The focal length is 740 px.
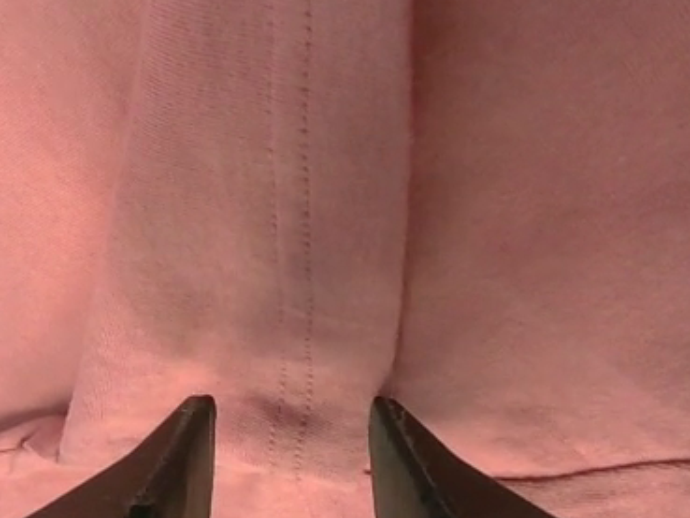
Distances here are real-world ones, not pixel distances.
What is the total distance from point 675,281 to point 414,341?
0.05 m

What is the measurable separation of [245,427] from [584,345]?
0.07 meters

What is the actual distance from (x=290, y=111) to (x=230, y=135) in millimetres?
13

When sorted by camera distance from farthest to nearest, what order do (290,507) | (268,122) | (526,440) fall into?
1. (290,507)
2. (526,440)
3. (268,122)

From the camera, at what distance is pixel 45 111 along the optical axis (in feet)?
0.48

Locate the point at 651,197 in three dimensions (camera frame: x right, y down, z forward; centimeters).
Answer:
(4.6, -0.9, 11.4)

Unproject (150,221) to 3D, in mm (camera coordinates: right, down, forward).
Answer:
(-37, -7, 140)

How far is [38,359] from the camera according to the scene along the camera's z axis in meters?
0.20

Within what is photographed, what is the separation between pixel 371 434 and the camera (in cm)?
15.3

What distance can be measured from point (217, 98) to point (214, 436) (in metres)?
0.07

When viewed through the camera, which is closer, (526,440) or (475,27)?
(475,27)

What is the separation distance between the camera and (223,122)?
0.12 m

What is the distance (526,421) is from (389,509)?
0.04 meters

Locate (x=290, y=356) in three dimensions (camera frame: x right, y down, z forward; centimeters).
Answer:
(-1.1, 2.0, 14.8)

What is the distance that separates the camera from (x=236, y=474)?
179 millimetres

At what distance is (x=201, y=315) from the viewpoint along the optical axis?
0.15 m

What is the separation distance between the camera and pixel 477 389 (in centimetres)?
14.6

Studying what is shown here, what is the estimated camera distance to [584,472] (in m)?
0.15

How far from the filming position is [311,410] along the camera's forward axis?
0.507 ft

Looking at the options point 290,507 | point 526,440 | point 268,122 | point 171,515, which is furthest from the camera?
point 290,507

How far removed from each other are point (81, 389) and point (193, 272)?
1.91 inches

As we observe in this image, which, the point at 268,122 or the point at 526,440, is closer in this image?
the point at 268,122

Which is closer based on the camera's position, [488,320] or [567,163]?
[567,163]
